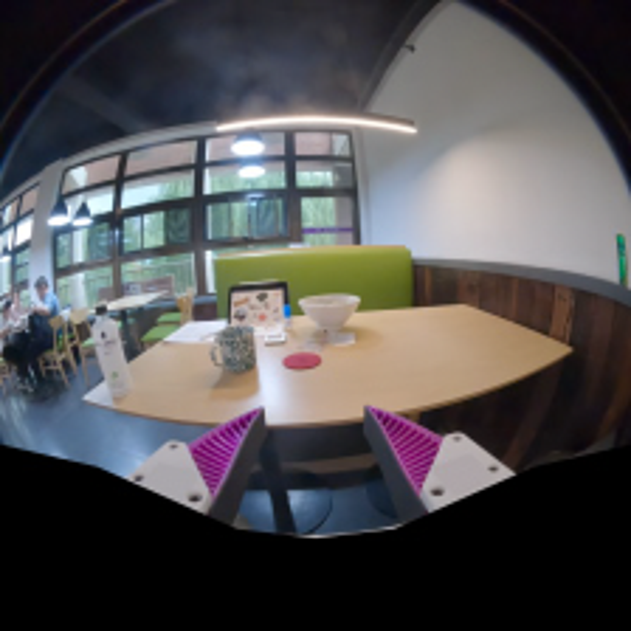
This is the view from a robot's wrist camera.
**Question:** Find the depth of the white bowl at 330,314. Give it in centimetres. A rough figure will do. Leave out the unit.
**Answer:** 73

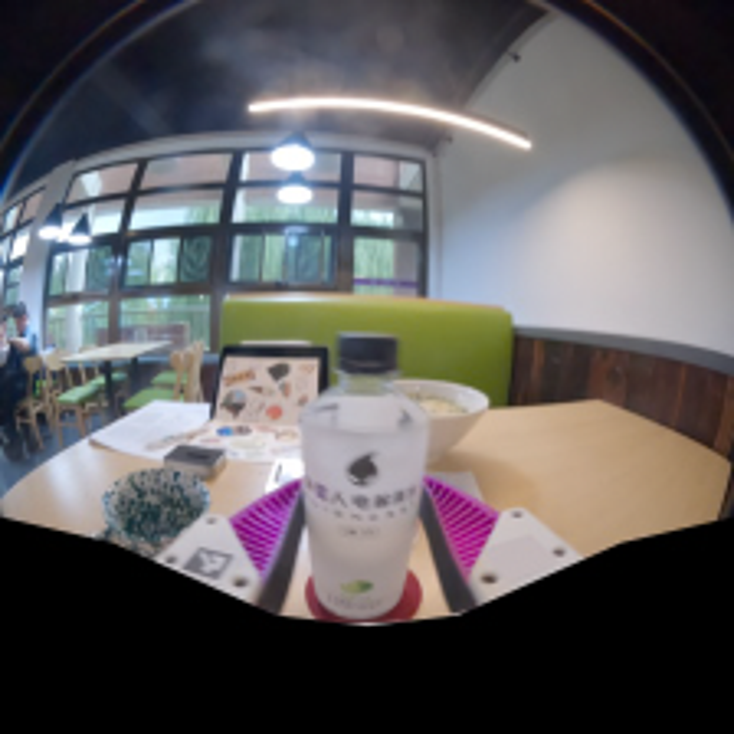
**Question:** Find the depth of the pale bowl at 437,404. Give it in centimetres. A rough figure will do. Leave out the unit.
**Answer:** 45

